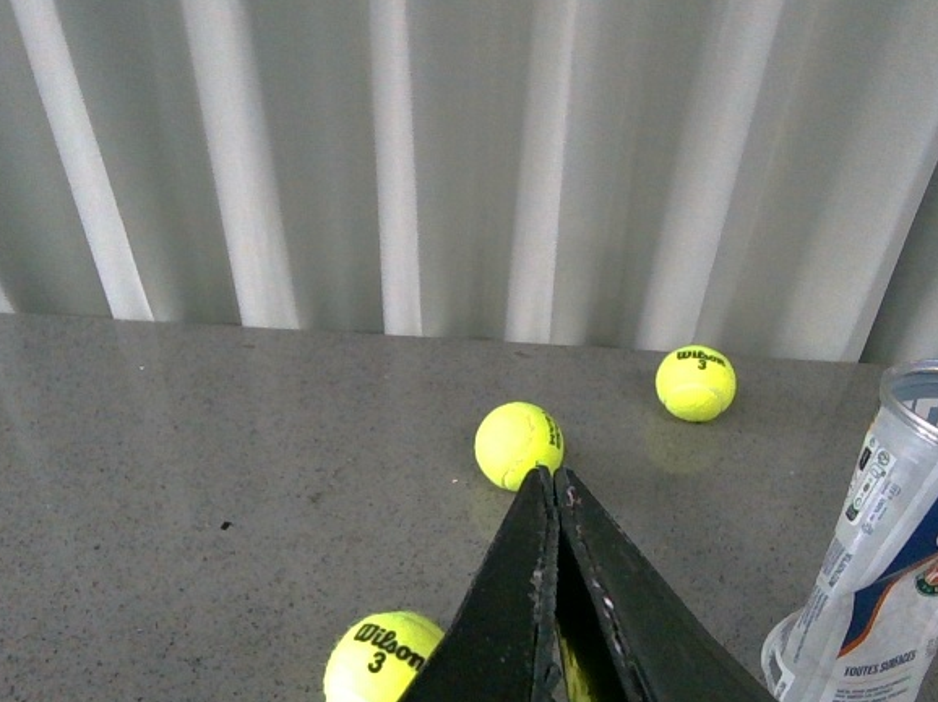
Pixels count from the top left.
<question>Let me know whether the ball at (697,381) exceeds 16 centimetres in width. Yes or no?</question>
<answer>no</answer>
